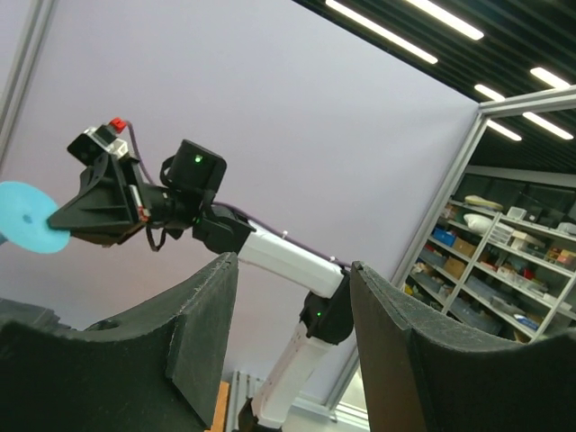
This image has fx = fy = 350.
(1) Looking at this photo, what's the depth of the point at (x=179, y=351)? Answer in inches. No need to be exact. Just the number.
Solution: 3
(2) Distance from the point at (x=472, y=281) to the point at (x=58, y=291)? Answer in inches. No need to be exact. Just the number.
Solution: 187
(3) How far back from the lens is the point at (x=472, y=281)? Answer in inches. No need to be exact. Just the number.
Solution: 180
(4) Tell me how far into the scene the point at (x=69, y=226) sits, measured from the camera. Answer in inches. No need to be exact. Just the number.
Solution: 13
